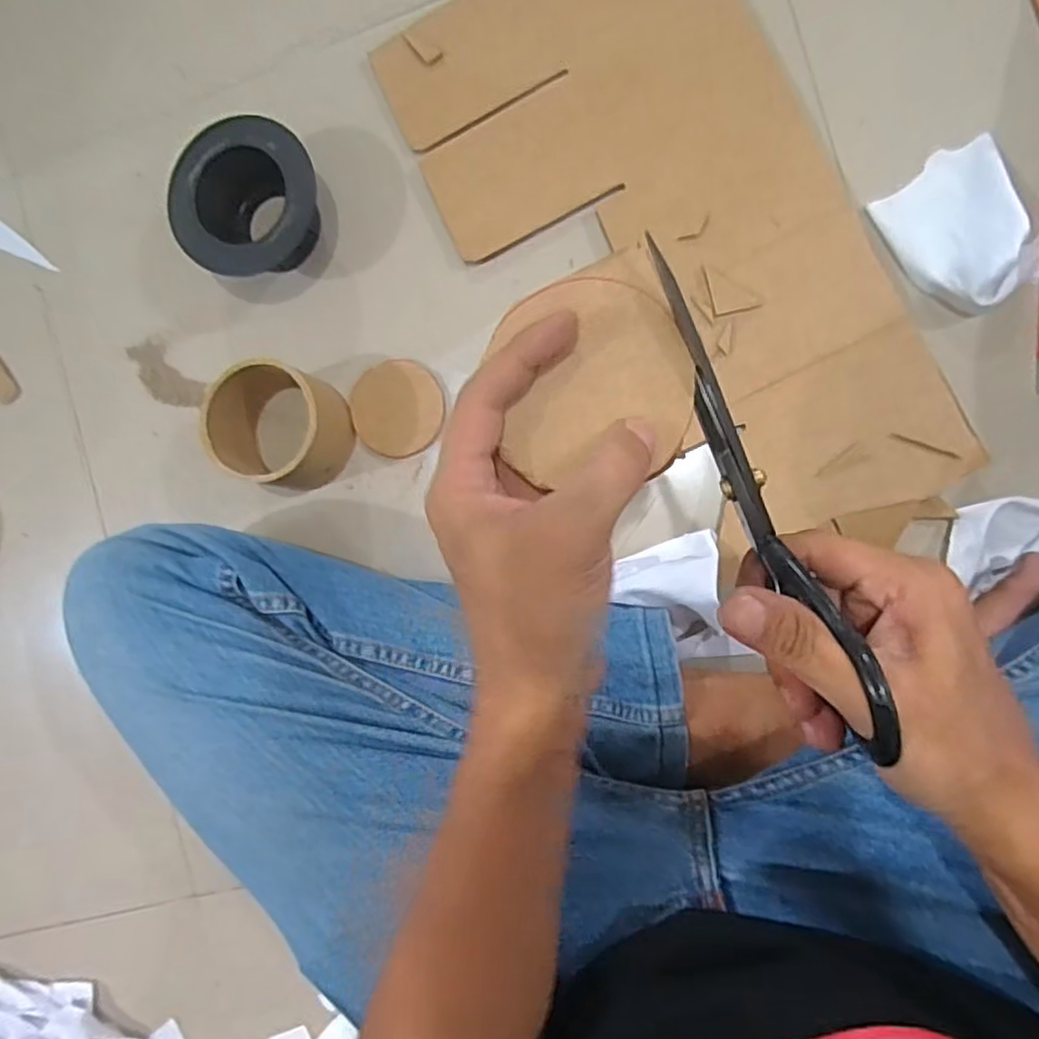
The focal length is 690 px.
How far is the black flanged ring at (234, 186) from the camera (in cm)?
50.1
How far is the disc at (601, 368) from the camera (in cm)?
27.4
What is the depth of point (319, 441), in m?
0.455
